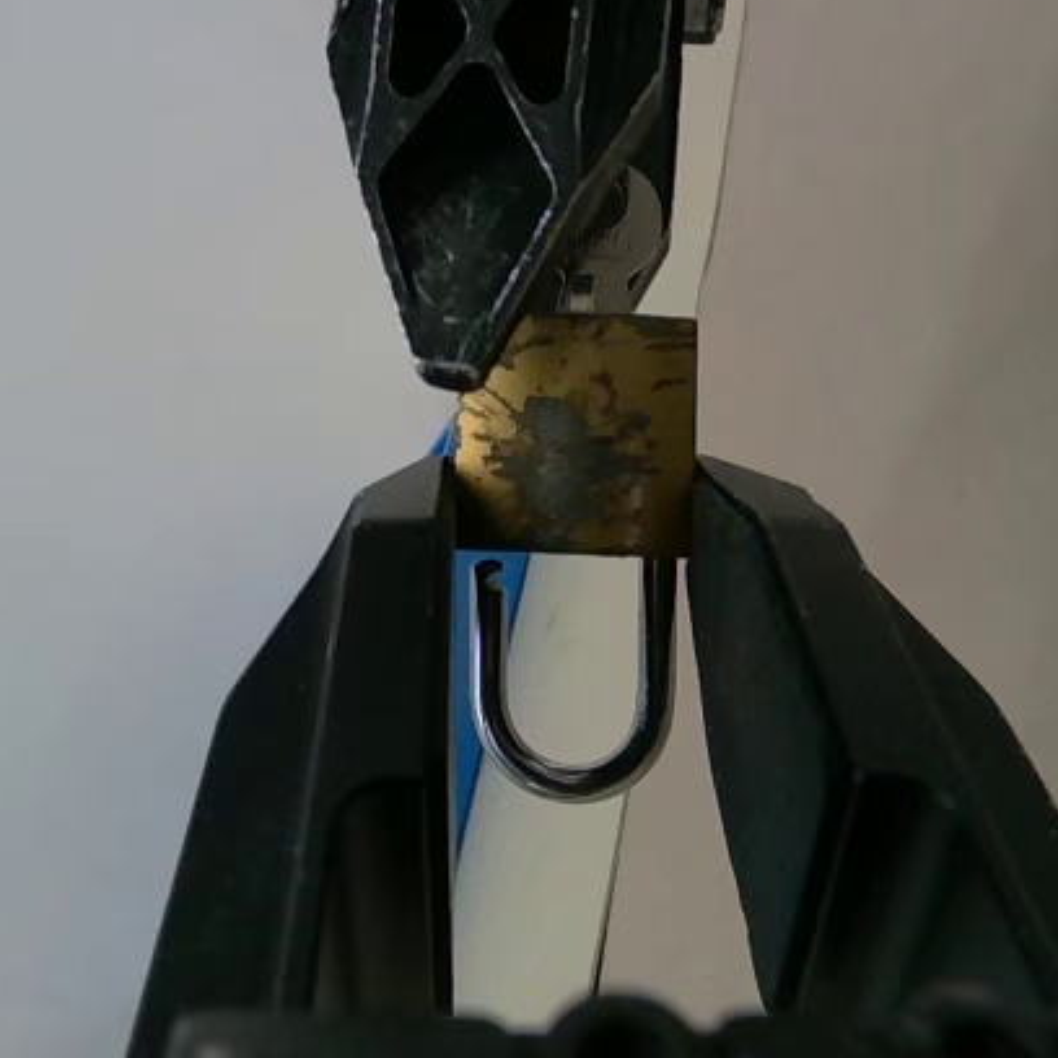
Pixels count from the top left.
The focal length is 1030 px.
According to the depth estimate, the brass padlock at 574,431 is 4.0 inches from the camera.
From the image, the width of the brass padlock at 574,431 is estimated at 0.9 inches.
